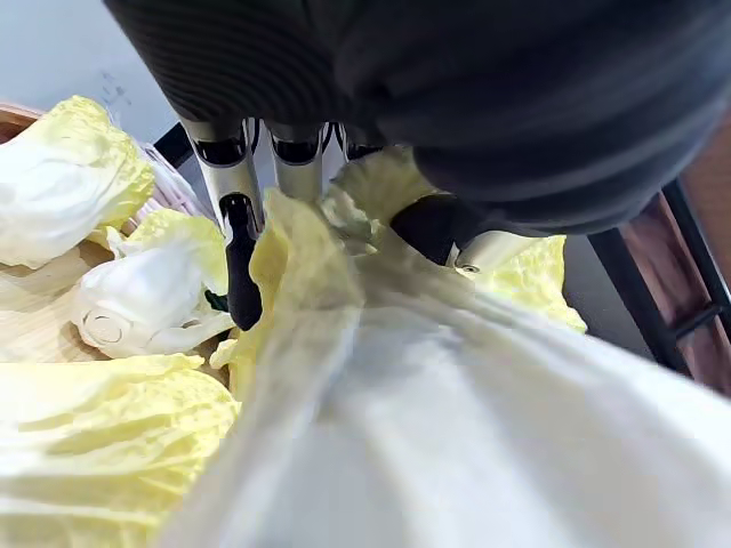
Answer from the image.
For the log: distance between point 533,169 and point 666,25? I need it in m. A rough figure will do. My estimate is 0.02 meters.
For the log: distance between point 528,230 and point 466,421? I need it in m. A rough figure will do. My estimate is 0.04 meters.
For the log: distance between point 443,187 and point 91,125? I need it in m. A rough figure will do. My estimate is 0.34 meters.
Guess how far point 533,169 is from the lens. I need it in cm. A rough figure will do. Looks like 5 centimeters.
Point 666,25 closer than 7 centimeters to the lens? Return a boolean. True
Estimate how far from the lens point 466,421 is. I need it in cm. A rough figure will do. That's 6 centimeters.
